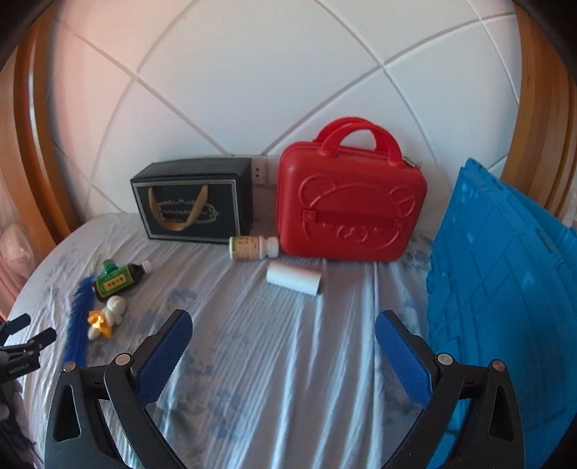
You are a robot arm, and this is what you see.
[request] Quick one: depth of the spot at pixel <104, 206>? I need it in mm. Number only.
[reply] 590
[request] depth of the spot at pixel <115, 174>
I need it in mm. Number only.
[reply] 516
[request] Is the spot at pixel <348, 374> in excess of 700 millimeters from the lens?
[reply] no
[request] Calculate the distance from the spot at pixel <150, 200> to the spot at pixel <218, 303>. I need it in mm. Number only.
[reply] 268
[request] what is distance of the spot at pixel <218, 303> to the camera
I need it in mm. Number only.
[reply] 388
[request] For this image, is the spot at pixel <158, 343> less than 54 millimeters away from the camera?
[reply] no
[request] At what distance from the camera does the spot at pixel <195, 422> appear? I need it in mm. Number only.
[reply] 223
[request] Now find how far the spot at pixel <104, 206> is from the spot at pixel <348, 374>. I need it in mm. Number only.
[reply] 863
